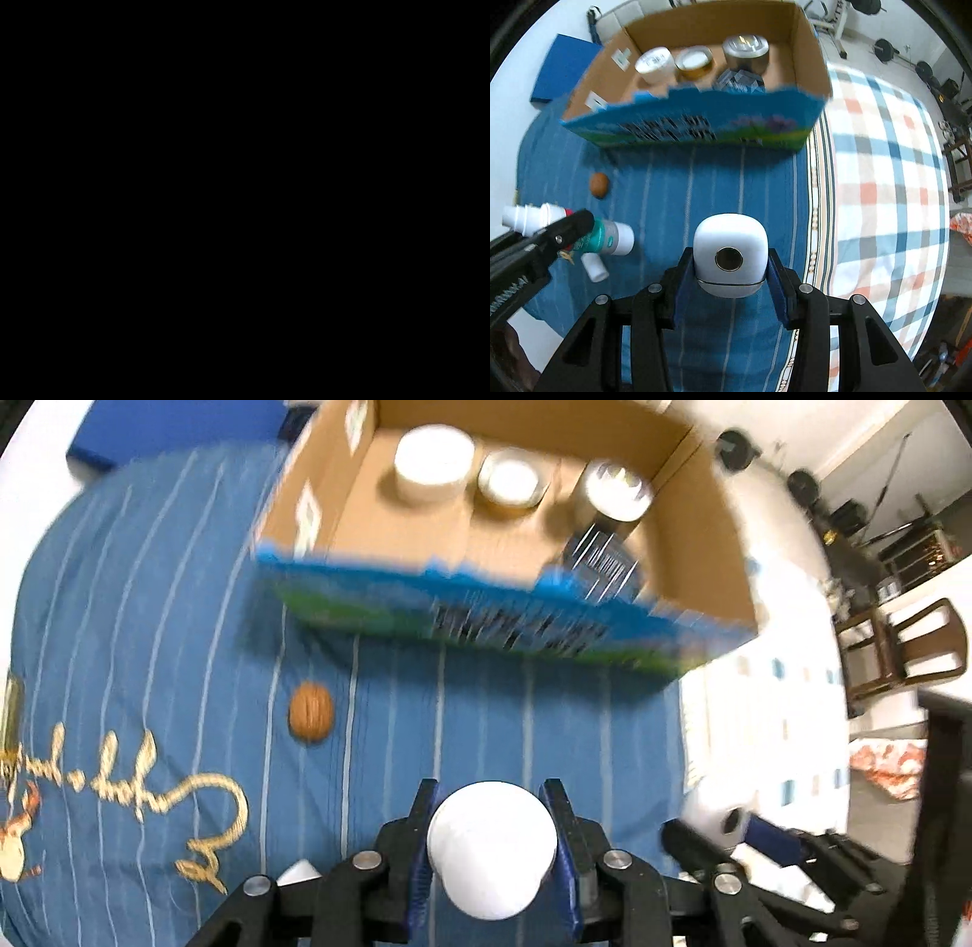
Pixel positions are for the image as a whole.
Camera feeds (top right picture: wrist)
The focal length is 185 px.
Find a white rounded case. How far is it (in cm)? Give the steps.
Pixel: (729, 259)
Endpoints: (693, 255), (767, 255)
Size in pixels = 767 − 693 = 74 px
Real size ≈ 4.4 cm
Depth = focal length × real size / size in pixels = 185 × 4.4 / 74 = 11.0 cm
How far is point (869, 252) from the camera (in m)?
0.183
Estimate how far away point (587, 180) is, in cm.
24.6
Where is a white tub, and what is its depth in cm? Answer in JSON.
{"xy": [655, 65], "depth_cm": 22.4}
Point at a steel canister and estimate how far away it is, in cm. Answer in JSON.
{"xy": [746, 53], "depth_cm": 18.7}
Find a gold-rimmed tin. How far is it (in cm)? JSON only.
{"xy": [695, 61], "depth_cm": 22.7}
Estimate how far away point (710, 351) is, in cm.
18.7
